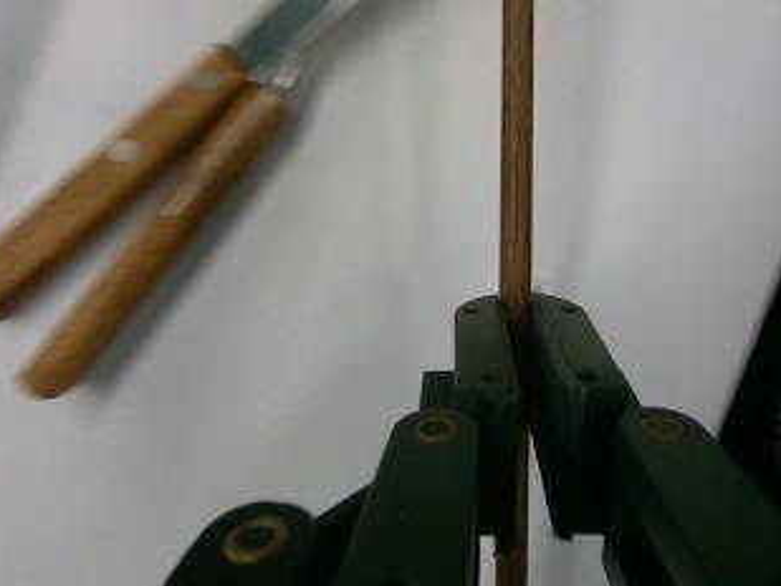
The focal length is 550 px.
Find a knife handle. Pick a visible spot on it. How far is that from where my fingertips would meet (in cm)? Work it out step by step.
Where the fingertips would meet: at (516, 339), depth: about 11.4 cm
Knife handle: at (99, 188), depth: about 14.4 cm
Forward = object depth - fingertip depth = 14.4 - 11.4 = 3.0 cm
Right of the fingertips: about -10.7 cm
Down from the fingertips: about -3.8 cm
Distance = sqrt(forward^2 + right^2 + down^2) = sqrt(3.0^2 + (-10.7)^2 + (-3.8)^2) = 11.7 cm
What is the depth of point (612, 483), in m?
0.074
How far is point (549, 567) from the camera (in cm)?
14.1
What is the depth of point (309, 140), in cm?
15.5
